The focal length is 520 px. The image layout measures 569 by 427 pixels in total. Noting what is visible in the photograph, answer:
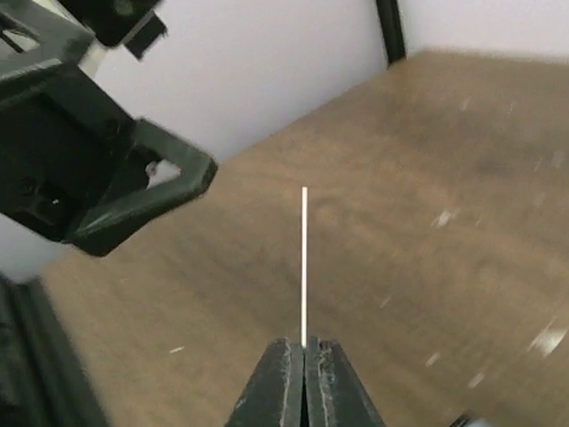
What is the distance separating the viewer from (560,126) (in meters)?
0.56

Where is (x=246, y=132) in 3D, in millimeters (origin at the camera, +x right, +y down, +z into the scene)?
(-60, -129, 817)

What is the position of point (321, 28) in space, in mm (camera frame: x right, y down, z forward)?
(61, -306, 835)

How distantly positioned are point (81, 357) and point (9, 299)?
0.18 m

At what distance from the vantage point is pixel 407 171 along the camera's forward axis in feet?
1.88

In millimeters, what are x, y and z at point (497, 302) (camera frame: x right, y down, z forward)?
(160, 66, 385)

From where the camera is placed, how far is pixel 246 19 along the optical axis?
75.5 centimetres

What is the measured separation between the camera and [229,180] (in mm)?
685

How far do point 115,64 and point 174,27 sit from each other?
97 millimetres

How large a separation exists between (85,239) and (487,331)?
282 mm

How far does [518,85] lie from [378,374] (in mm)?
485

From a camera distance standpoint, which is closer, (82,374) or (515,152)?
(82,374)

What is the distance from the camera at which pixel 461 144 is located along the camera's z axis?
1.927ft

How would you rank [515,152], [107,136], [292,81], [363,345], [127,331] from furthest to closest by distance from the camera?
[292,81], [515,152], [127,331], [363,345], [107,136]

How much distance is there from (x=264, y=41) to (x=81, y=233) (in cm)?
63.2

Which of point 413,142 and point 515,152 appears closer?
point 515,152

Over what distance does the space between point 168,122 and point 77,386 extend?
0.40 m

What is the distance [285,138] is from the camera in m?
0.75

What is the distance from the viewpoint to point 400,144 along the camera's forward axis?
630 mm

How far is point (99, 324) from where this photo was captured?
1.670 feet

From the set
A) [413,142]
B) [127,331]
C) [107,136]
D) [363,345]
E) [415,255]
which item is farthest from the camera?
[413,142]

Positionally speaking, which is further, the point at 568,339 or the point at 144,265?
the point at 144,265

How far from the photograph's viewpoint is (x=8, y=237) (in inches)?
26.20
